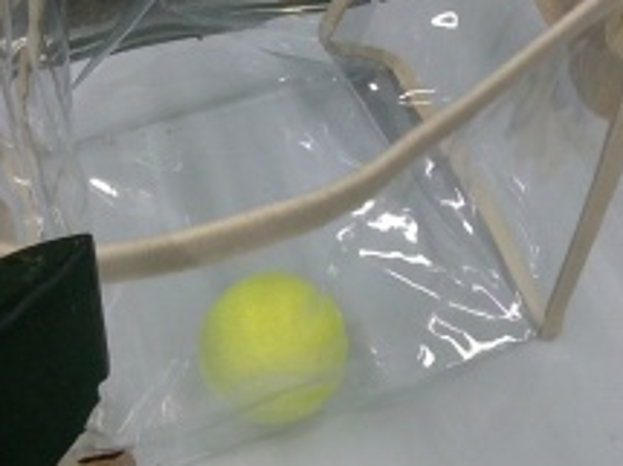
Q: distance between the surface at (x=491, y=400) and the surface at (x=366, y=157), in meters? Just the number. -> 0.160
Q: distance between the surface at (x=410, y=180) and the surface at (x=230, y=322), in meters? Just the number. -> 0.158
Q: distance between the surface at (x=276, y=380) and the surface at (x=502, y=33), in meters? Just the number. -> 0.306
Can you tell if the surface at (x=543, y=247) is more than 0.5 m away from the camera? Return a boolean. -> False
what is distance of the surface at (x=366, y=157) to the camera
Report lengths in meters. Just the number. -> 0.387
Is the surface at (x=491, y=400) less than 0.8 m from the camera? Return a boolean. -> True
